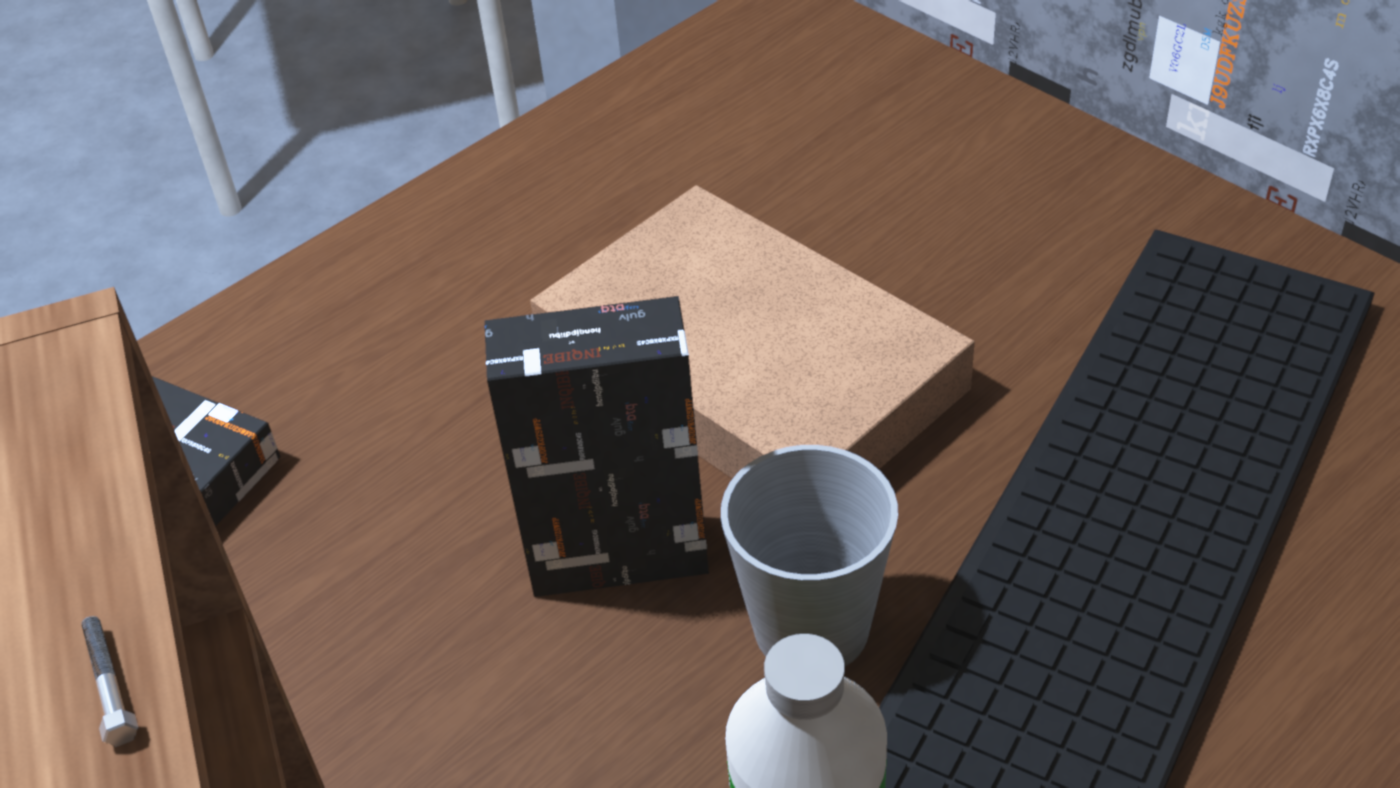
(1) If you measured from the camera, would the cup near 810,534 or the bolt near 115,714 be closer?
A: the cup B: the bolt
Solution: B
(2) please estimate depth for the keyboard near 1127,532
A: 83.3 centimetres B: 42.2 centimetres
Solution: A
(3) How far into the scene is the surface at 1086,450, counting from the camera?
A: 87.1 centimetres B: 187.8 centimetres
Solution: A
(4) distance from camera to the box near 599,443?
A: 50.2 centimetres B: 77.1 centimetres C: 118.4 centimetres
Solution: B
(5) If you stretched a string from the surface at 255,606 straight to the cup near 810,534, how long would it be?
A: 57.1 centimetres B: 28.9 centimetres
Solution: B
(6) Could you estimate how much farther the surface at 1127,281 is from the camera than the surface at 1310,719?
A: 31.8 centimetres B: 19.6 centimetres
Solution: B
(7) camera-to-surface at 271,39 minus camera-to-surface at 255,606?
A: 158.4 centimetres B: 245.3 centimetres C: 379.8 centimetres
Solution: A
